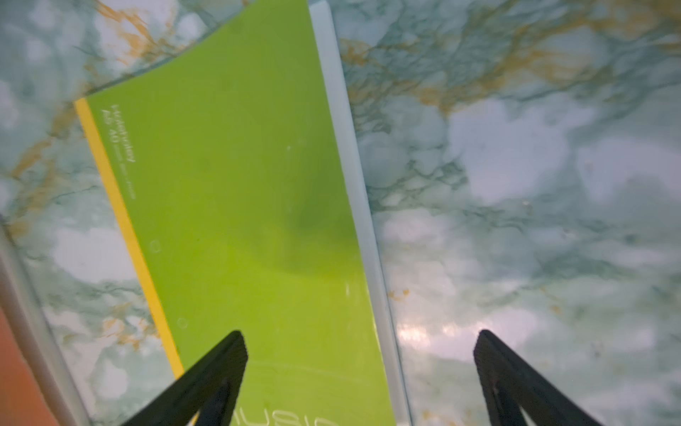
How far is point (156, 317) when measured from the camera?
5.92 inches

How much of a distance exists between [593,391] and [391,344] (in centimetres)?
9.5

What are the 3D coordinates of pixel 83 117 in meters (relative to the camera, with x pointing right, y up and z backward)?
(-0.147, 0.048, -0.132)

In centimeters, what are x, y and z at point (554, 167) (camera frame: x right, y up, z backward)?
(8.4, 1.6, -9.7)

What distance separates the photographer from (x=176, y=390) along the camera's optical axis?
7.1cm

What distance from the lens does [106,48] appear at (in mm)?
122

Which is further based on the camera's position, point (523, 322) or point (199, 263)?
point (199, 263)

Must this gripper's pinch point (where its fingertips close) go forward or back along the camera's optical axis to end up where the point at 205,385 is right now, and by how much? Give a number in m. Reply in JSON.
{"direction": "back", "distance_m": 0.022}

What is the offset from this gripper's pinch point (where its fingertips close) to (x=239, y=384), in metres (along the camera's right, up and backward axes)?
(-0.041, -0.010, 0.006)

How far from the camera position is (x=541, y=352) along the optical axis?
11.3 centimetres

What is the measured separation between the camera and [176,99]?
11.9 centimetres

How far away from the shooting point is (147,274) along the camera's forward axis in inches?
5.69

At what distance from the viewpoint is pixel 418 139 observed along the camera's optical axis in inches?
4.09

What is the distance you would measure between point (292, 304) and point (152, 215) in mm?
92

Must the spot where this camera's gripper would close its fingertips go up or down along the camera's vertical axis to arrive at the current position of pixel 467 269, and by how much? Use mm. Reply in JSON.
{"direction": "up", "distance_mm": 25}

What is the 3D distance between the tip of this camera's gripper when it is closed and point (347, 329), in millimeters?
31

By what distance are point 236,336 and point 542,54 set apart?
15.3 centimetres

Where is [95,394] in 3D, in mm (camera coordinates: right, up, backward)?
(-187, -127, -176)

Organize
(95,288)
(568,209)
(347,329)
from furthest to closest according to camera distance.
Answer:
(95,288) → (347,329) → (568,209)

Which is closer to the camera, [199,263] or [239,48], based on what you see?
[239,48]

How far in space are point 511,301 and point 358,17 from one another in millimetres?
135

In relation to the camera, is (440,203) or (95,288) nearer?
(440,203)

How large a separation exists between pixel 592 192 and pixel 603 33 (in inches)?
2.17

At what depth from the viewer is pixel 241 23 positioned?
0.107m

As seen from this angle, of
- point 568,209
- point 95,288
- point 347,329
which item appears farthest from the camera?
point 95,288

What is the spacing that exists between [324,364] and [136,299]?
12.5 centimetres

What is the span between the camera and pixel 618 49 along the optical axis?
87 millimetres
